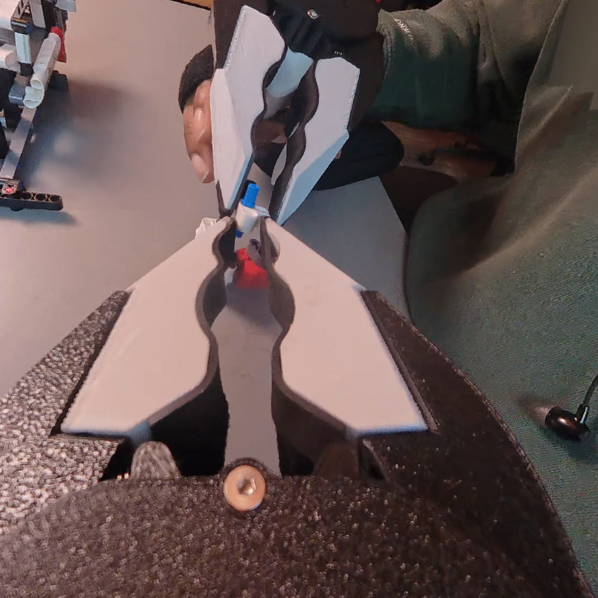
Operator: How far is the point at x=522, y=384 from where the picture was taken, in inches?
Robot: 8.3
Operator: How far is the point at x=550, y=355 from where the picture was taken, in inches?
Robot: 7.9
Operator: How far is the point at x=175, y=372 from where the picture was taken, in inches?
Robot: 2.9
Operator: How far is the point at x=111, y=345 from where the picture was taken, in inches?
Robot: 3.0
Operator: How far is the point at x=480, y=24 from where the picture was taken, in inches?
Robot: 12.5
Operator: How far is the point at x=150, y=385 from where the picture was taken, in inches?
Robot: 2.8
